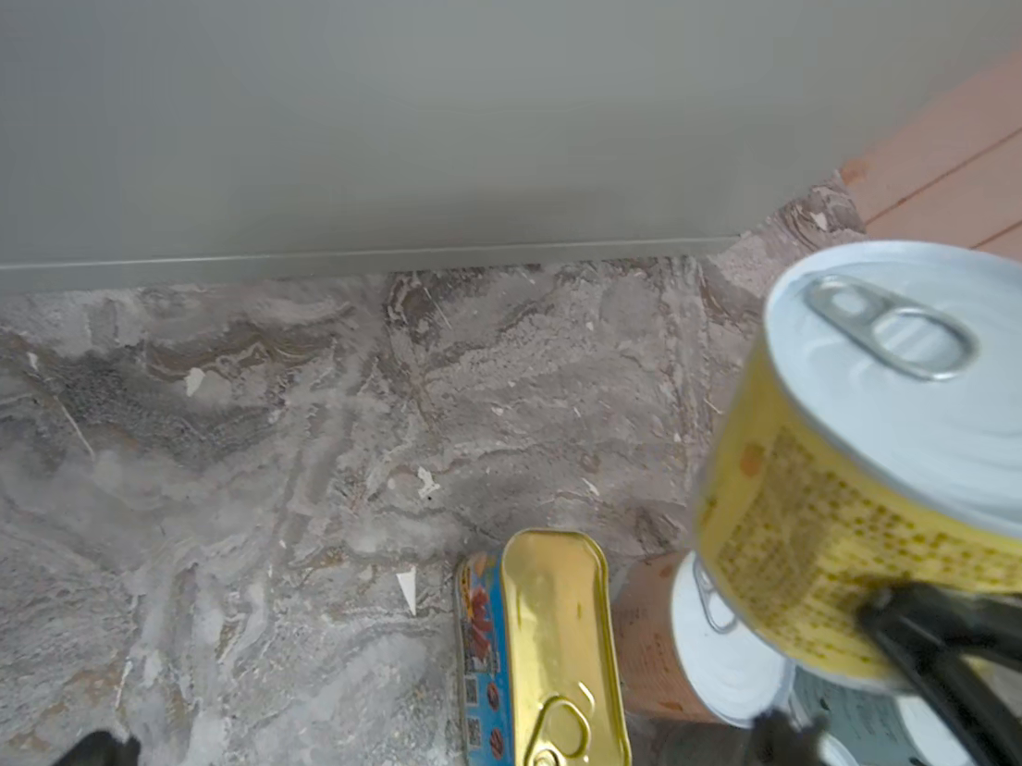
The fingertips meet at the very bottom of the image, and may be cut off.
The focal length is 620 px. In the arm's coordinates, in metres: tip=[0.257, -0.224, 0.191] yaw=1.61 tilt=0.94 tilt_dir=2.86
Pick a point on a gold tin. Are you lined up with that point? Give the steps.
Gold tin: at (564, 674)
Spot straight below the gripper: (241, 721)
Error right in the image ≈ 0.120 m
Error up in the image ≈ 0.014 m
Image right, in the arm's axes = (cos(yaw), sin(yaw)) = (cos(1.61), sin(1.61)) = (-0.039, 0.999)
Image up, in the arm's axes = (-sin(yaw), cos(yaw)) = (-0.999, -0.039)
Move = error right · image right + error up · image up = 0.120 · (-0.039, 0.999) + 0.014 · (-0.999, -0.039) = (-0.019, 0.119) m
Target = tip + move = (0.257, -0.224) + (-0.019, 0.119) = (0.238, -0.105) m
Distance to move = √((-0.019)² + 0.119²) = 0.121 m
Lined up (within 0.02 m)? 0.121 ≥ 0.02, so no
